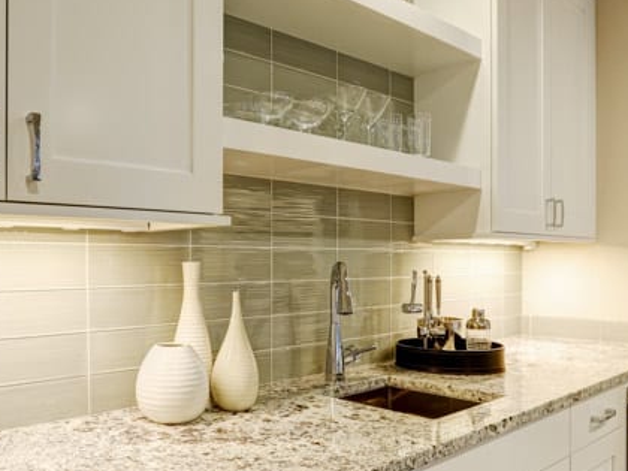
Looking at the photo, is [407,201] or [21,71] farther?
[407,201]

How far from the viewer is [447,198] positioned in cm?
226

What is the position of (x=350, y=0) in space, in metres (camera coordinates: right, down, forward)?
(0.08, -0.60, 1.67)

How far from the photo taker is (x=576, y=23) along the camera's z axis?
9.15 feet

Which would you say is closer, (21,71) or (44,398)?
(21,71)

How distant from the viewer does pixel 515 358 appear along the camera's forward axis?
2.39 meters

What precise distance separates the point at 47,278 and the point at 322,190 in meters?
0.96

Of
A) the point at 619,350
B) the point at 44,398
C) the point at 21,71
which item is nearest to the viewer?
the point at 21,71

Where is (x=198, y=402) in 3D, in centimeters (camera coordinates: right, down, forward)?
(-26, 37, 131)

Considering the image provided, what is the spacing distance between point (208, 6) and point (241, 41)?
1.61ft

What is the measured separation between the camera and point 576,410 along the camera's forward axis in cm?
184

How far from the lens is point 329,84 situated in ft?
6.60

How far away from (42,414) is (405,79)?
1.73 m

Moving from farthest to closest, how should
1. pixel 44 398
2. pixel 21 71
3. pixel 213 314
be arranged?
pixel 213 314 → pixel 44 398 → pixel 21 71

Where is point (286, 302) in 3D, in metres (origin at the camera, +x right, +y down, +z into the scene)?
(-0.09, 0.20, 1.84)

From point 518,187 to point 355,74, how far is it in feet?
2.36

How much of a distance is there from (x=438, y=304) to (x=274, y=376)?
2.38ft

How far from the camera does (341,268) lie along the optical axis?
181cm

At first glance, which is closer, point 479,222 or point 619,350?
point 479,222

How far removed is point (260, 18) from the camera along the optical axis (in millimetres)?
1759

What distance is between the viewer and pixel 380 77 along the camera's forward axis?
2.25m

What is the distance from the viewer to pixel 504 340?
284cm

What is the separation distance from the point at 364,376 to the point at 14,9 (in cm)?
144
